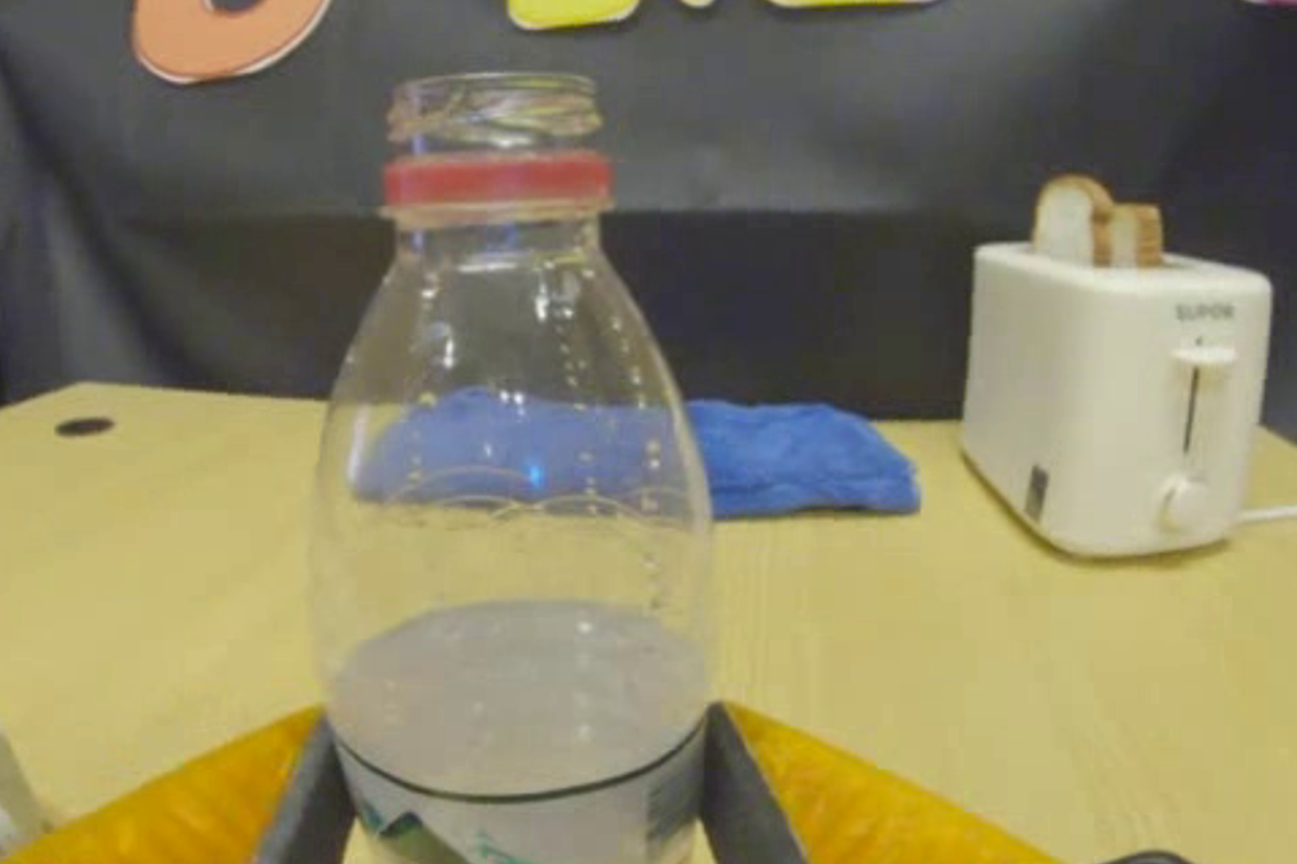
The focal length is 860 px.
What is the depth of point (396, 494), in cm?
10.5
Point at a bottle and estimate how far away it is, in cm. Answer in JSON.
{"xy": [513, 494], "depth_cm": 10.3}
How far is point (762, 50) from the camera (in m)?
0.607
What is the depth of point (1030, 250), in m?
0.505
